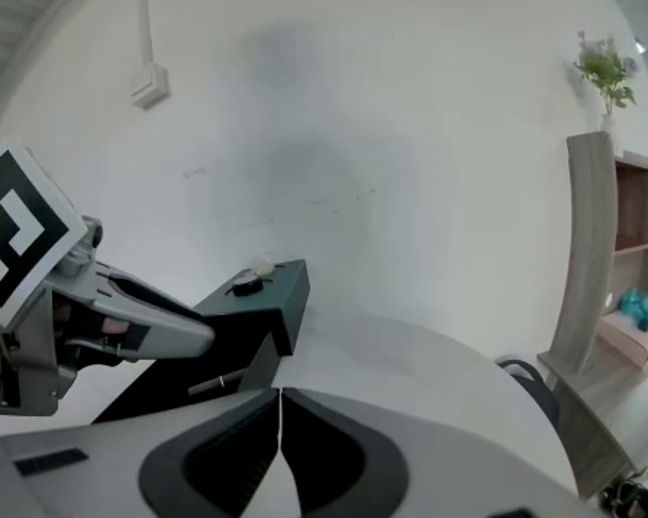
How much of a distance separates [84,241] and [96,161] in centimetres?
64.9

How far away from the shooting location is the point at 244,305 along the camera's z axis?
10.20 inches

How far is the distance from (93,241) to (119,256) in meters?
0.565

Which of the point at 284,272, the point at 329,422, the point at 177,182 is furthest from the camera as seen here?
the point at 177,182

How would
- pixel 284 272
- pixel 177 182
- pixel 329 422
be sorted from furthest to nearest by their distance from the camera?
pixel 177 182
pixel 284 272
pixel 329 422

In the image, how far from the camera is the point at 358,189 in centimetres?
43.3

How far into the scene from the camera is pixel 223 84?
381 mm

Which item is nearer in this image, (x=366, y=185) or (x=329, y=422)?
(x=329, y=422)

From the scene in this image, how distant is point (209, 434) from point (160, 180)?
22.56 inches

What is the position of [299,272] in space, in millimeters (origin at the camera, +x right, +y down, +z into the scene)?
(-42, 22, 375)

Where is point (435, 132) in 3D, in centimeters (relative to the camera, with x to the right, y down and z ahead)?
(22.9, -25.1, 40.4)

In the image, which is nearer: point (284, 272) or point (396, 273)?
point (284, 272)

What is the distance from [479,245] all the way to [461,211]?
0.286 ft

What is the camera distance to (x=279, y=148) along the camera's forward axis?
41.6 cm

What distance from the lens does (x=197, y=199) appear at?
1.433ft

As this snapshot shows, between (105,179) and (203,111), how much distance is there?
36.3cm

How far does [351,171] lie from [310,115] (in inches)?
5.47

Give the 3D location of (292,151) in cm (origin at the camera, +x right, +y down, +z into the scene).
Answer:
(-5.8, -21.6, 41.7)

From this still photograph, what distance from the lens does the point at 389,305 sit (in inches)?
18.98

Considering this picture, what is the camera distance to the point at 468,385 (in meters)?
0.171

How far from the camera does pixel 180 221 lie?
44.7cm

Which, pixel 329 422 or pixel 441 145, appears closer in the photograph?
pixel 329 422

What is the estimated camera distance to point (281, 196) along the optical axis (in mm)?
437
